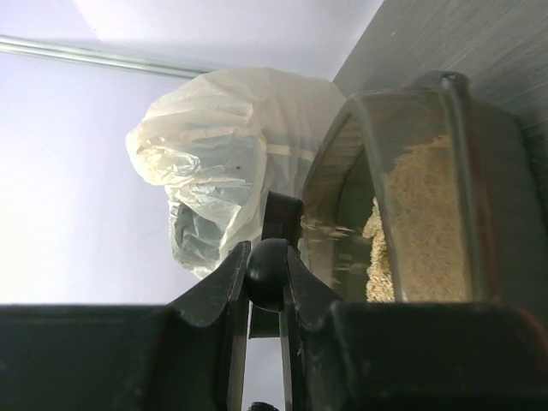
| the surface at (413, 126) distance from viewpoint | 207 millimeters |
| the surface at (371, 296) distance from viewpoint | 373 millimeters |
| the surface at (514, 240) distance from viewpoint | 177 millimeters |
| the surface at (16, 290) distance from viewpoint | 837 millimeters |
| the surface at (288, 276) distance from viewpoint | 104 millimeters |
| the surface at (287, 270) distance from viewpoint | 109 millimeters |
